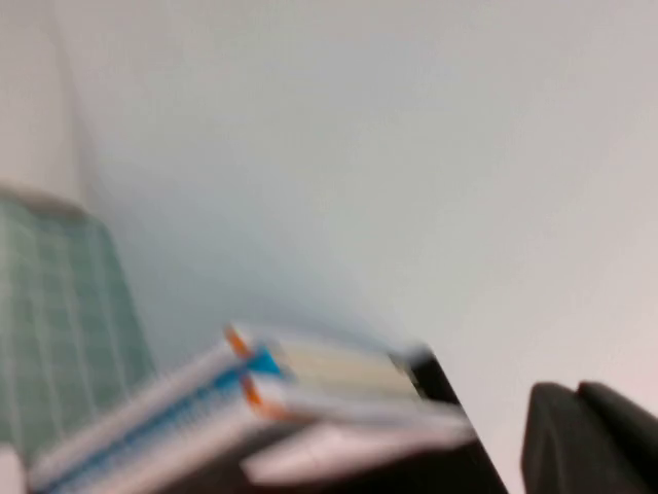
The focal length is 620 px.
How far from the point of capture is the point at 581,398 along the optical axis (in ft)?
0.342

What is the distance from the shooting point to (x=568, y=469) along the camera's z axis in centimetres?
8.4

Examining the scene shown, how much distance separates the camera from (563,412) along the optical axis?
99 millimetres

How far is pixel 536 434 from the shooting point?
0.354 feet

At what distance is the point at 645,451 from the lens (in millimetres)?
89

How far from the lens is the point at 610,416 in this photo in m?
0.097

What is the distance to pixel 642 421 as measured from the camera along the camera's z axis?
96 millimetres
